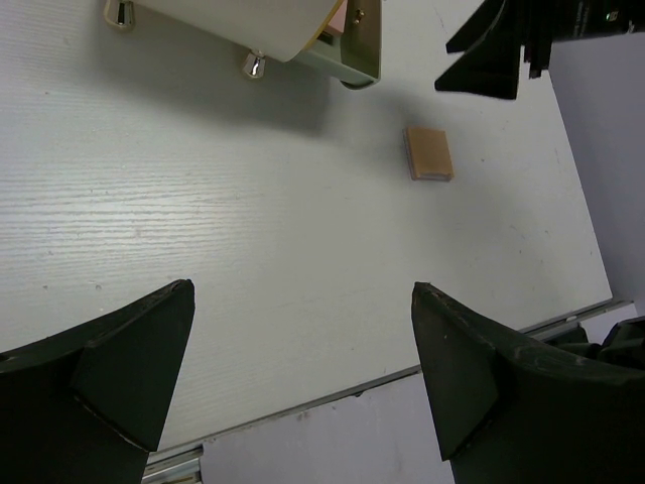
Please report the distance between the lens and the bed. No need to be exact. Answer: Bed not found.
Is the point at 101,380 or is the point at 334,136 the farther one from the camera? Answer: The point at 334,136.
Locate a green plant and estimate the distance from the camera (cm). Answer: No green plant visible.
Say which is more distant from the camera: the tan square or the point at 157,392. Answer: The tan square.
